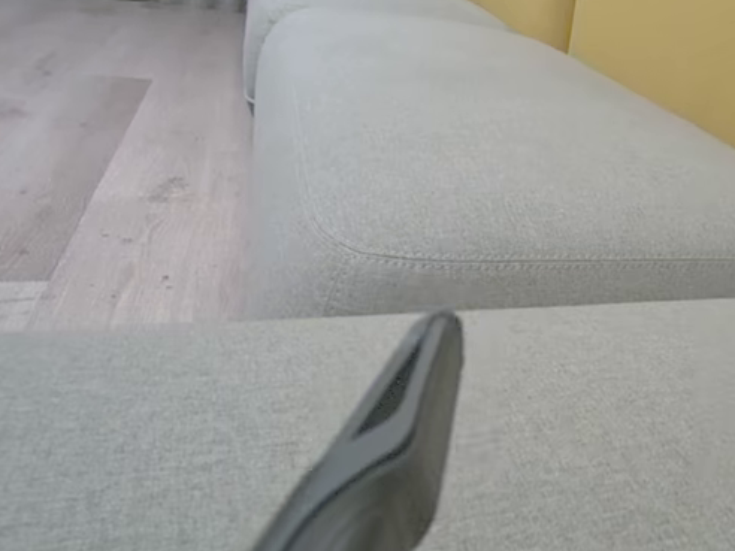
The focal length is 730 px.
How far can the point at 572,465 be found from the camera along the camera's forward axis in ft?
0.808

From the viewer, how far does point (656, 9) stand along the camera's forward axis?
1165mm

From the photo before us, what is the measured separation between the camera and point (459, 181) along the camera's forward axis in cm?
60.1

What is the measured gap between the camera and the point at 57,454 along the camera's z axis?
262mm

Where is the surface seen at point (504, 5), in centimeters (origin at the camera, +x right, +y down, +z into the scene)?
(34.7, -70.8, 189.3)

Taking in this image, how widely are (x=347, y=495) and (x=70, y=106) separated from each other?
6.639 feet

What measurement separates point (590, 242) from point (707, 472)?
0.340 m

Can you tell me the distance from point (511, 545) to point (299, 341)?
14.7 centimetres

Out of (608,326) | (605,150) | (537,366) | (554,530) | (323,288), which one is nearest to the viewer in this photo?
(554,530)

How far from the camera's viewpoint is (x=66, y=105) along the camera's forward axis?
76.33 inches

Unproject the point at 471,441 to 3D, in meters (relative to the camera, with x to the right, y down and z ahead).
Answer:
(0.036, 0.059, 0.261)

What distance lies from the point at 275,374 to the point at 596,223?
1.152 feet

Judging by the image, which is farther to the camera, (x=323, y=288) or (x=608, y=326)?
(x=323, y=288)

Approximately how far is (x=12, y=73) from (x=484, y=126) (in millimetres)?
1763

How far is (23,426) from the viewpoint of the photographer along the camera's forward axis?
0.278m

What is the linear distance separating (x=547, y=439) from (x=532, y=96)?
27.17 inches

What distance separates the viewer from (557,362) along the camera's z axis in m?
0.316

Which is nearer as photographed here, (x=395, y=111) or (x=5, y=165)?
(x=395, y=111)

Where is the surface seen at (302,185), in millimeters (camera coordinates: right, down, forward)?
(-49, -74, 649)

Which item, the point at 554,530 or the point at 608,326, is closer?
the point at 554,530

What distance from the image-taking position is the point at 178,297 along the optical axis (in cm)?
113.5

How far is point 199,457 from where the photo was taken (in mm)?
257

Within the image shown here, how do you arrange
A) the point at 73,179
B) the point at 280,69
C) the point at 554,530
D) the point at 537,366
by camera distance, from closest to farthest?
the point at 554,530 → the point at 537,366 → the point at 280,69 → the point at 73,179
